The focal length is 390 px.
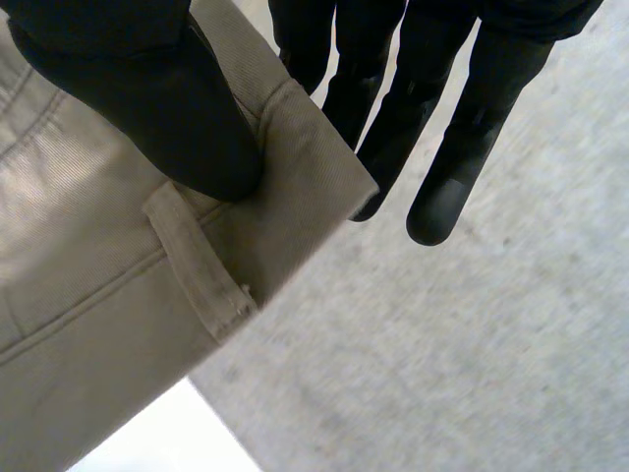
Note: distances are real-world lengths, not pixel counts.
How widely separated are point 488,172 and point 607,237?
215 millimetres

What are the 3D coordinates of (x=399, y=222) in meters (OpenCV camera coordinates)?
(0.157, -0.018, 0.689)

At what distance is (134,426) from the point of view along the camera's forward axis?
1.791 ft

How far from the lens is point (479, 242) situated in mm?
664

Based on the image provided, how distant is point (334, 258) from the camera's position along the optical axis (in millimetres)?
706

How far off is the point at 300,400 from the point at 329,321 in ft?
0.51

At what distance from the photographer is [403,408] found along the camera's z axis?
66.5 cm

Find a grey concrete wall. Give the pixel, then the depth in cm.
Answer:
[442, 374], 65.8 cm

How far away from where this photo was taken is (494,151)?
0.67m

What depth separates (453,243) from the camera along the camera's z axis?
2.201 feet

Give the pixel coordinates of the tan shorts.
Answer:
(89, 296)

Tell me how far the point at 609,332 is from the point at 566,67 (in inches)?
17.72

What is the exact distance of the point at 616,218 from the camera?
62.9cm

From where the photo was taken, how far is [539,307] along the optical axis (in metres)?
0.64

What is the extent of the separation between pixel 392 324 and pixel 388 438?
0.19 m

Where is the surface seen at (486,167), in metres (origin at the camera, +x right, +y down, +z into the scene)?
(0.306, -0.113, 0.670)
